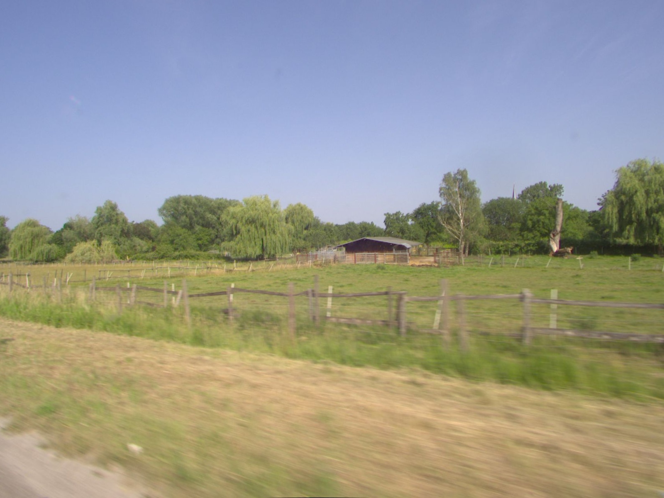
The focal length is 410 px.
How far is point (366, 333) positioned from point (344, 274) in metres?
37.1

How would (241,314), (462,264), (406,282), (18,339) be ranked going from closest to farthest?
(18,339) → (241,314) → (406,282) → (462,264)

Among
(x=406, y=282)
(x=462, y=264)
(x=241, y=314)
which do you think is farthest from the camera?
(x=462, y=264)

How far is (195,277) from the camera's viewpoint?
149ft

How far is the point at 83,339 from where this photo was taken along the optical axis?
7.80 meters

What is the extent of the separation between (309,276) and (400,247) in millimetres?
24499

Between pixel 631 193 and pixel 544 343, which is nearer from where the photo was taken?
pixel 544 343

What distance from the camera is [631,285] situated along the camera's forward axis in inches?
1191

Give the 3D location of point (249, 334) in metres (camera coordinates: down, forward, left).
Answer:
(2.16, 10.58, 2.17)

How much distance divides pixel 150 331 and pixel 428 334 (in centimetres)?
683

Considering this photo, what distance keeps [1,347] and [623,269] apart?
5132 centimetres

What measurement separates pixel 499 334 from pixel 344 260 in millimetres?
50117

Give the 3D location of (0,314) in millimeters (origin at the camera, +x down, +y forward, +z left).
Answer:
(2160, 13429, 11340)

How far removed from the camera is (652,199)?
54667mm

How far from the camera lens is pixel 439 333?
9984 mm

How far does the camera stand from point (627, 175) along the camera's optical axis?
58.0 m

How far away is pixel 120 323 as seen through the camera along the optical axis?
33.3ft

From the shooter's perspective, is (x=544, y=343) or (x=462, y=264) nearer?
(x=544, y=343)

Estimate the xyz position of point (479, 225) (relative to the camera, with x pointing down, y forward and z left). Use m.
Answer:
(-3.69, 66.94, -23.77)

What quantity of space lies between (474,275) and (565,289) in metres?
12.4

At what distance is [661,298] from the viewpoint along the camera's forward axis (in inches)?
898

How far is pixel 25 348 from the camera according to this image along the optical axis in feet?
20.8

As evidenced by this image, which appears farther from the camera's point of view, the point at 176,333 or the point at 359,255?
the point at 359,255
